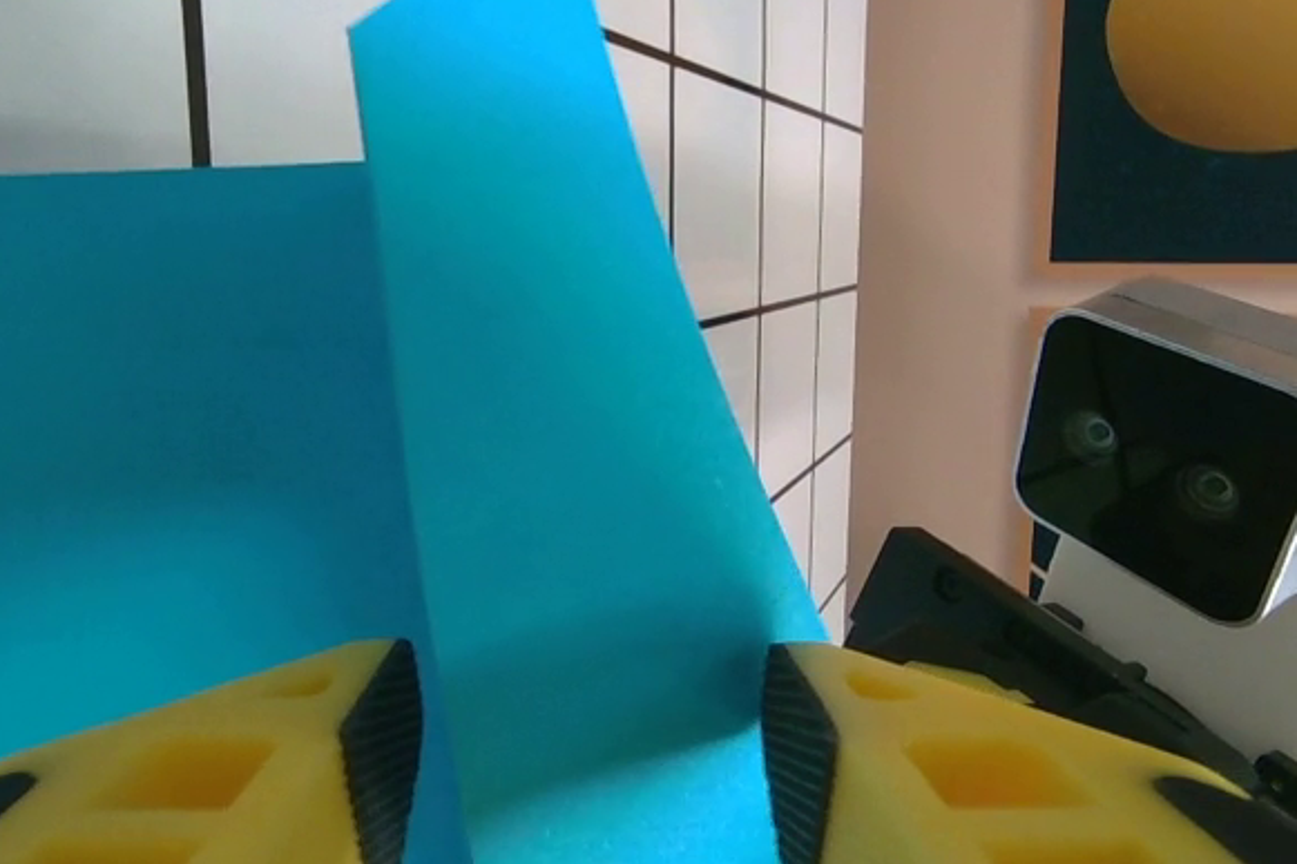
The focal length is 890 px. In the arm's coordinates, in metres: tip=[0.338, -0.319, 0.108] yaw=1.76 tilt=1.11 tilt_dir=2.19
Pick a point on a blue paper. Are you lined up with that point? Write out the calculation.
Blue paper: pixel (615, 583)
Where the gripper would land if it went straight down: (591, 681)
Offset right in the picture ~ 0.003 m
Offset up in the picture ~ 0.010 m
Picture right, in the arm's axes = (cos(yaw), sin(yaw)) = (cos(1.76), sin(1.76)) = (-0.188, 0.982)
Picture up, in the arm's axes = (-sin(yaw), cos(yaw)) = (-0.982, -0.188)
Move = offset right * picture right + offset up * picture up = 0.003 * (-0.188, 0.982) + 0.010 * (-0.982, -0.188) = (-0.010, 0.001) m
Goal = tip + move = (0.338, -0.319) + (-0.010, 0.001) = (0.328, -0.318) m
Length of the move = sqrt((-0.010)**2 + 0.001**2) = 0.010 m
Lined up (within 0.02 m)? 0.010 < 0.02, so yes
